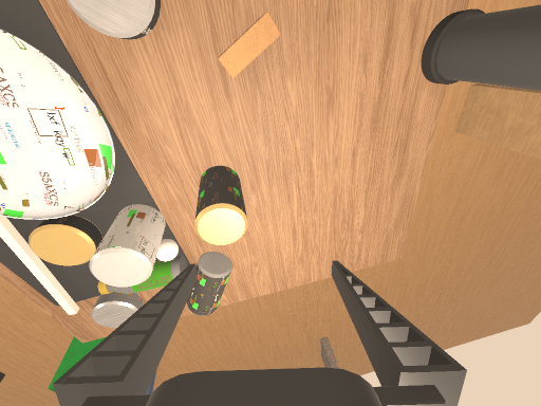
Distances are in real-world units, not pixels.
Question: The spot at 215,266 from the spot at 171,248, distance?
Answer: 84 mm

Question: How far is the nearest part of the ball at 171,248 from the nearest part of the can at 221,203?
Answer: 104 mm

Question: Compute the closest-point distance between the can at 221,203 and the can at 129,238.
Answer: 80 mm

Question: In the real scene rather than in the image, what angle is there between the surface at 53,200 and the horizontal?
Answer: 25°

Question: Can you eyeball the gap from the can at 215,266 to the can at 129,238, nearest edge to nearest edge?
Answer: 79 mm

